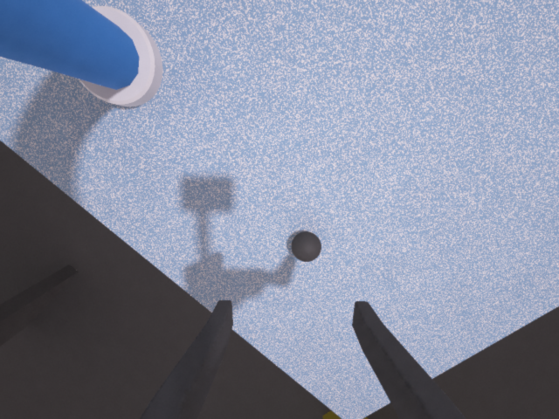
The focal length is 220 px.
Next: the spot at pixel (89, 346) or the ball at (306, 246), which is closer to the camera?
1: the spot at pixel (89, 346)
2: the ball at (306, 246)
2
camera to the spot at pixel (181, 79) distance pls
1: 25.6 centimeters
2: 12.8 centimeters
1
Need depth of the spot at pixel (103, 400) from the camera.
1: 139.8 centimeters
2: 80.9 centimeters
1
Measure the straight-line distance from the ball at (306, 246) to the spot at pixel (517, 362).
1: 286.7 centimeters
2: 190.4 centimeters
2
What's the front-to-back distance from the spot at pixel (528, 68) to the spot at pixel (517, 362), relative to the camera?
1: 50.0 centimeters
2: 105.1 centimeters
2
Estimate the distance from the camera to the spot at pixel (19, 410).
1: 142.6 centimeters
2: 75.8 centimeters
1
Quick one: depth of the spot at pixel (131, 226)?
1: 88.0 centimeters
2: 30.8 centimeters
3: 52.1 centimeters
2
